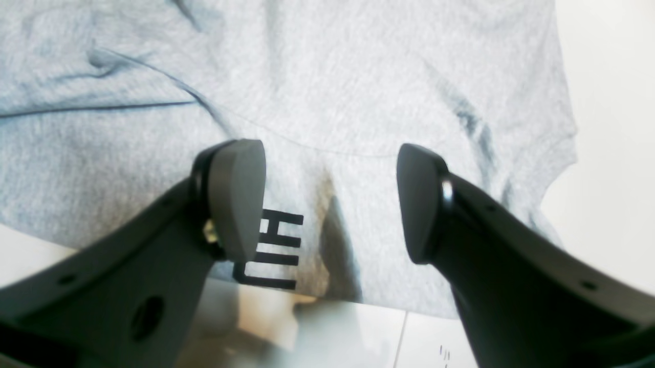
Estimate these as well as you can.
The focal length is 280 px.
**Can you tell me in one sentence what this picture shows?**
Two dark gripper fingers are poised above a light grey piece of fabric with black markings, spread on a pale surface.

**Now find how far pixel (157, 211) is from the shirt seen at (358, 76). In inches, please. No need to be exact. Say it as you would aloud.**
six inches

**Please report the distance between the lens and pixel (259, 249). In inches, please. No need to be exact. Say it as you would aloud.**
six inches

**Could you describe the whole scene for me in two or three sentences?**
A wrinkled, light grey cloth that looks like a garment lies across a pale, shiny surface. It has bold black markings near its lower edge. Two dark gripper fingers reach in from the bottom corners, with an open gap between them.

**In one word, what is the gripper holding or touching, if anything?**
Nothing

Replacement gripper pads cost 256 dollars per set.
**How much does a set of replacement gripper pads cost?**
256 dollars

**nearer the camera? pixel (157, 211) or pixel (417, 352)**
pixel (157, 211)

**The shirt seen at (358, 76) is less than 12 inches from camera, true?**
yep

